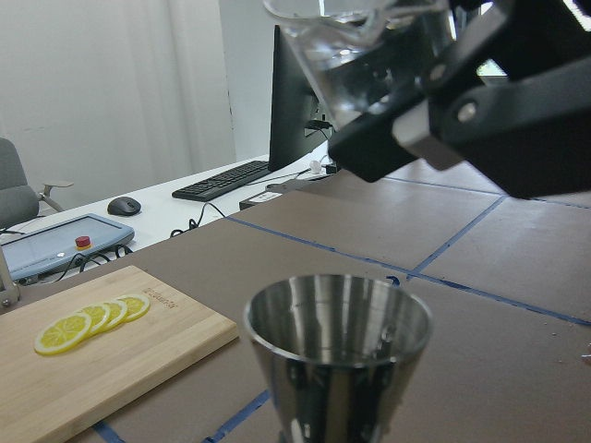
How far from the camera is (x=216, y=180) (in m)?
1.434

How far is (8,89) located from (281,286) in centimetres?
249.7

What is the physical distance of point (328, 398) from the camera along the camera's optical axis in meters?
0.163

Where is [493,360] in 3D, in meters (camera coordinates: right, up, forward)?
(0.189, -0.131, 0.411)

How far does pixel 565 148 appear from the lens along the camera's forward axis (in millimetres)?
78

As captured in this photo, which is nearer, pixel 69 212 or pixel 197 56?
pixel 69 212

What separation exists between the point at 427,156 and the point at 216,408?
336mm

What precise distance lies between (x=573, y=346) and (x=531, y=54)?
1.389 feet

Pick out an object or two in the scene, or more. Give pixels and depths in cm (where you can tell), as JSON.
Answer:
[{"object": "jigger", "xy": [339, 342], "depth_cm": 23.4}, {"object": "glass", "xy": [359, 55]}]

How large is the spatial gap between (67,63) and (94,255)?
188.3cm

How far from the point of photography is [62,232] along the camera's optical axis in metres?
1.022

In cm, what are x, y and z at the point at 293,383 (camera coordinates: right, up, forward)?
(-0.1, -6.1, 16.4)

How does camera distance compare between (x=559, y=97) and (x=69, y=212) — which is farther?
(x=69, y=212)

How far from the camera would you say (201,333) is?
0.452 metres

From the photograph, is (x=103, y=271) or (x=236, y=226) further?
(x=236, y=226)

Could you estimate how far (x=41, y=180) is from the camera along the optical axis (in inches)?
91.95

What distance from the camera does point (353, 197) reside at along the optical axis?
0.908m

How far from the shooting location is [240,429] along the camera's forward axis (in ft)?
1.159
